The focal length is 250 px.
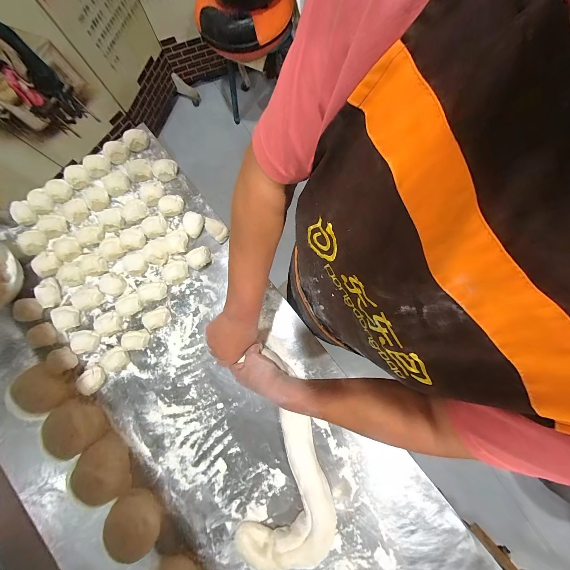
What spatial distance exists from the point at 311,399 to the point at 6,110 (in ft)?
4.08

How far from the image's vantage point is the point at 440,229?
0.14m

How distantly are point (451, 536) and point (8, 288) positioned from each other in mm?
991

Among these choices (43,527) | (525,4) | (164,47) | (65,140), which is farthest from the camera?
(164,47)

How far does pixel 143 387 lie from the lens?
1.711 ft

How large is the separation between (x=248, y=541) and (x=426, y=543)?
34.0 cm

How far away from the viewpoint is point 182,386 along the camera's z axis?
1.715ft

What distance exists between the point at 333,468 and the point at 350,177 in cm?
53.7

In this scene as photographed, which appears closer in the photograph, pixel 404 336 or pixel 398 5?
pixel 398 5

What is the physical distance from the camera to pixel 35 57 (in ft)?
2.54

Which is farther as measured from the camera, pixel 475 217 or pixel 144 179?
pixel 144 179

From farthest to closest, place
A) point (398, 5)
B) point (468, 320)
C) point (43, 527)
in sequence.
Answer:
1. point (43, 527)
2. point (468, 320)
3. point (398, 5)

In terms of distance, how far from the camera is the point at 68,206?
548mm

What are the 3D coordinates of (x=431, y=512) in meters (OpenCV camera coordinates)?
(0.285, 0.443, 0.483)

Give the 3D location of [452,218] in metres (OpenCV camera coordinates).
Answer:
(0.093, -0.037, 0.138)

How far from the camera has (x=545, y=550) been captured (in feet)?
3.67

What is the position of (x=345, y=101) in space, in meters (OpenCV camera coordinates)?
(0.041, -0.124, 0.168)

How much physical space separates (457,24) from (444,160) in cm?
5.6

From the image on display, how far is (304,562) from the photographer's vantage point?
433 mm

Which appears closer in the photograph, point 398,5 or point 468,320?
point 398,5

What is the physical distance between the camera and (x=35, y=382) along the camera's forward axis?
1.583 ft

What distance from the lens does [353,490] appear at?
0.49 meters

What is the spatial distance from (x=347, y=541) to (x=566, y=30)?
2.311ft
